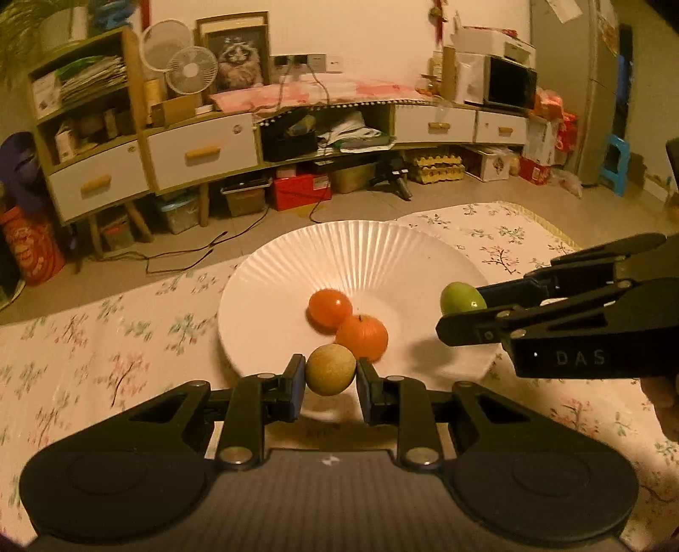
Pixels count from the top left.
Now find how far the spot at pixel (545, 63) is from the spot at pixel (143, 386). [cm] No need to be exact.
Answer:
~227 centimeters
How far does the spot at pixel (545, 63) lie from the point of view of this shot? [cm] No need to be exact.
Answer:
Maybe 119 centimeters.
Need the closer of the spot at pixel (250, 230) and the spot at pixel (343, 280) to the camera.
Answer:
The spot at pixel (343, 280), I think.
Calculate the distance from the spot at pixel (124, 268) to the spot at pixel (250, 230). [cm] No need to be exact.
Answer:
Around 47 centimeters.
